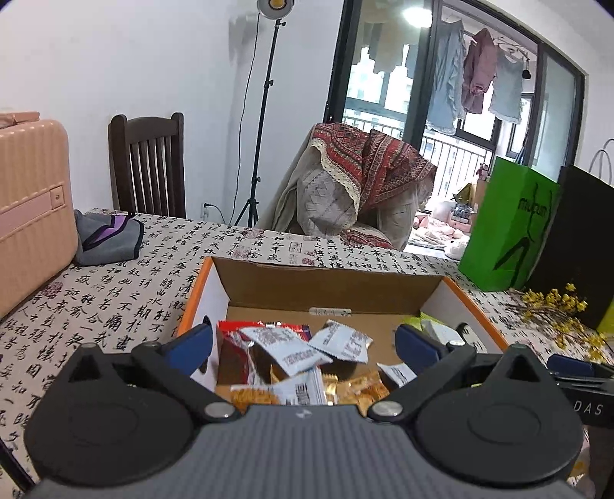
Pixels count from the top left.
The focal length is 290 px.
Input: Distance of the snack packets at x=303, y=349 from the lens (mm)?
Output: The camera is separated from the snack packets at x=303, y=349 by 253 mm.
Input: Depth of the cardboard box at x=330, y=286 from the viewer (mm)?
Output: The camera is separated from the cardboard box at x=330, y=286 by 365 mm.
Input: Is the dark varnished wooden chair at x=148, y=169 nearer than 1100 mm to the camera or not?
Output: yes
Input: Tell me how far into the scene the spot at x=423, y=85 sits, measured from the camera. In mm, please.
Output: By my estimate, the spot at x=423, y=85 is 1578 mm from the camera.
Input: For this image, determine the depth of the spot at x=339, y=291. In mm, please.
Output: In camera coordinates, the spot at x=339, y=291 has a depth of 370 mm.
